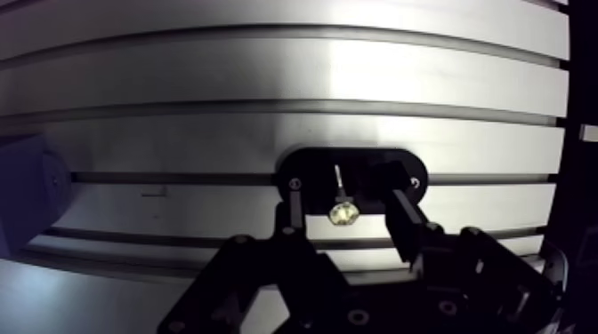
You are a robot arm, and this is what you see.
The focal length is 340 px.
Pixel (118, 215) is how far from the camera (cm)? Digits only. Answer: 24.2
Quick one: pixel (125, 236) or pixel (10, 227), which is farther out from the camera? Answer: pixel (125, 236)
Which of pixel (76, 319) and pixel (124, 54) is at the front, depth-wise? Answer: pixel (124, 54)
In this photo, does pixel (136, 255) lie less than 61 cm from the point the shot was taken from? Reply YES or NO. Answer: YES
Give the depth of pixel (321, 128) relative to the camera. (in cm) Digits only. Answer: 22.3
